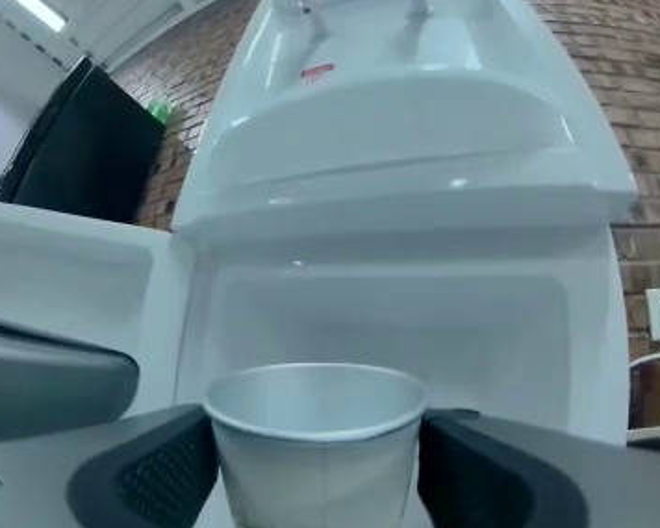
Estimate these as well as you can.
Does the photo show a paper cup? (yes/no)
Yes
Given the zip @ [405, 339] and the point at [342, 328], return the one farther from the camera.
No zip in view, so I can't say.
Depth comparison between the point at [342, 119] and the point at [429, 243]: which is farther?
The point at [429, 243]
